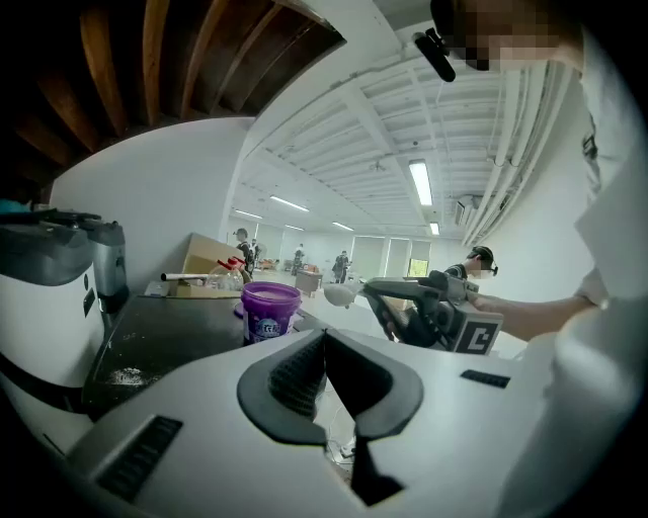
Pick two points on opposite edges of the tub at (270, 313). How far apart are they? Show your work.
Physical span ≈ 14.1 cm
Edge pixels: (243, 313), (298, 308)
Apparent span = sqrt((298 - 243)^2 + (313 - 308)^2) = 55 px
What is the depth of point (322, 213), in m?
4.713
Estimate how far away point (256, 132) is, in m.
1.369
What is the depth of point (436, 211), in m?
3.103
